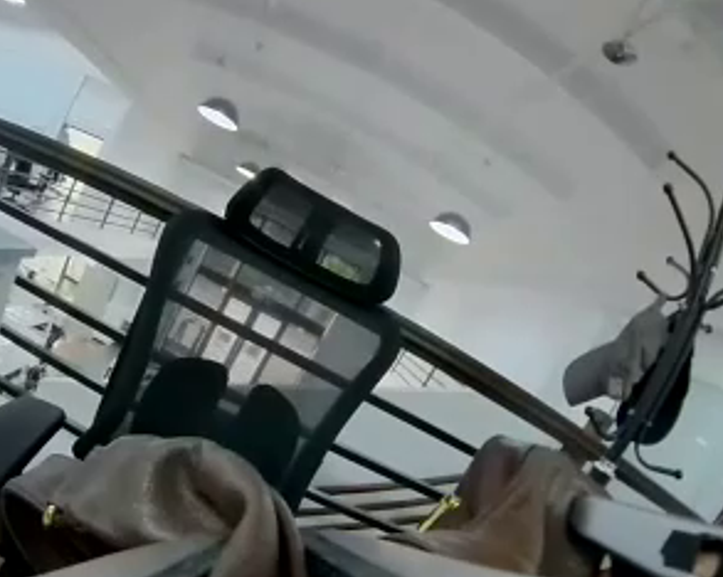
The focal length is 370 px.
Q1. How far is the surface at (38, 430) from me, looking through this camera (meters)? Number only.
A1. 0.327

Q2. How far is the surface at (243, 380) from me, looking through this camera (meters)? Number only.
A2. 0.641

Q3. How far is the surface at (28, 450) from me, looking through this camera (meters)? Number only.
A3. 0.291

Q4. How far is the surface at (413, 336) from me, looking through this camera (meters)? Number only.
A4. 0.951

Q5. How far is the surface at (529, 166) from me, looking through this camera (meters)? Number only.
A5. 4.208

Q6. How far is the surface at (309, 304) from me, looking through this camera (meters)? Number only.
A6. 0.704

